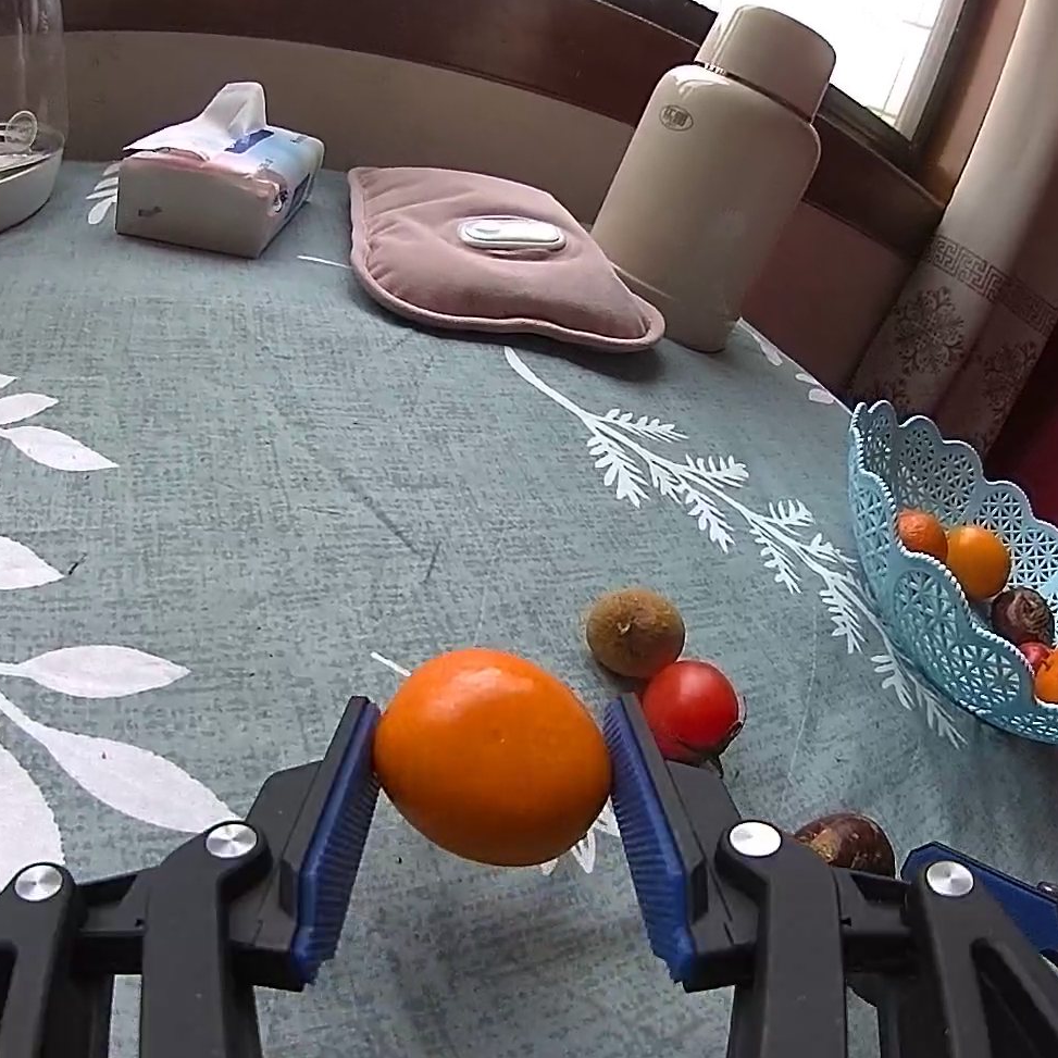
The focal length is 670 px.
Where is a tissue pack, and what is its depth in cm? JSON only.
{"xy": [218, 179], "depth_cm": 28.9}
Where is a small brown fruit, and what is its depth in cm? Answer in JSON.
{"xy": [635, 631], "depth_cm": 18.2}
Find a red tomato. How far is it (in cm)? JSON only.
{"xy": [689, 699], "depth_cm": 16.7}
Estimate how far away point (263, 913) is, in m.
0.068
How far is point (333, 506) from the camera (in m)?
0.206
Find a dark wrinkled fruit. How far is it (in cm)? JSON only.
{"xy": [853, 842], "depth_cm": 13.7}
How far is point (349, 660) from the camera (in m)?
0.167
